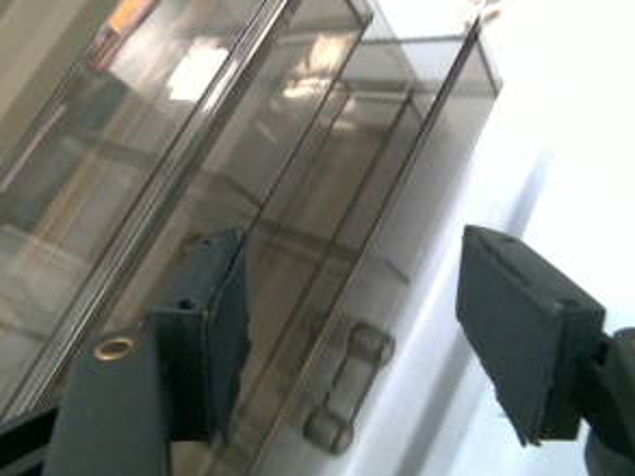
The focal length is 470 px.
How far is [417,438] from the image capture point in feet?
0.54

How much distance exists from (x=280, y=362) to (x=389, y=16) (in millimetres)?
212

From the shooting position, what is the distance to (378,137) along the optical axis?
178 mm

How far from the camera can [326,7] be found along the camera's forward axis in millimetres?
139

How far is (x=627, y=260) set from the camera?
0.508ft

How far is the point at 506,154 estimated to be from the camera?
195mm

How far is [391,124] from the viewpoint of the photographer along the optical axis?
0.18 metres

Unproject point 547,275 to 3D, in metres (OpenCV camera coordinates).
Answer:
(0.039, 0.006, 0.081)

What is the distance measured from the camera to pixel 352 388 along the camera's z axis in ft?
0.61

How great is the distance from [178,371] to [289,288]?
9.1cm

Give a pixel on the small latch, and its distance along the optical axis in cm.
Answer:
(345, 386), 18.7 cm

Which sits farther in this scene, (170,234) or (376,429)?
(376,429)

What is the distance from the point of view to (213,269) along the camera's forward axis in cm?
8.4

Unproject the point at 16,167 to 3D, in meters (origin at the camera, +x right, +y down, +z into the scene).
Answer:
(-0.135, -0.032, 0.206)

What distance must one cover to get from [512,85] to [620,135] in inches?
2.05

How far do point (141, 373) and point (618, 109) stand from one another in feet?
0.63

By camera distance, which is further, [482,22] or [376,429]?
[482,22]

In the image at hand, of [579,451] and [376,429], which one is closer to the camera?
[579,451]
